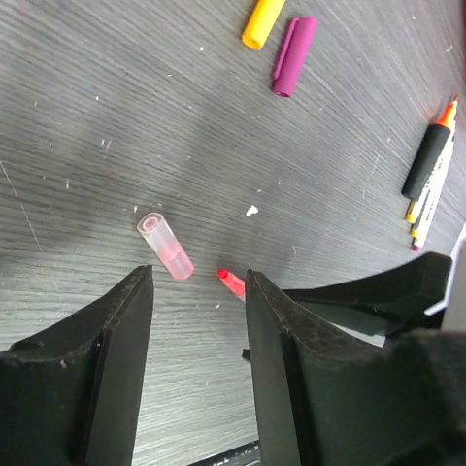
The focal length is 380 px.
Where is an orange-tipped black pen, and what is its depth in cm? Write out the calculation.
Location: (437, 135)
Edges: (409, 198), (452, 101)
Span in the image = √((452 - 409)² + (198 - 101)²) = 106 px
Physical span ≈ 10.5 cm
Depth = focal length · physical span / span in the image = 380 · 10.5 / 106 = 37.6 cm
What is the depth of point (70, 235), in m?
0.16
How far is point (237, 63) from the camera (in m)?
0.19
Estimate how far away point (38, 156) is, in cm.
13.9
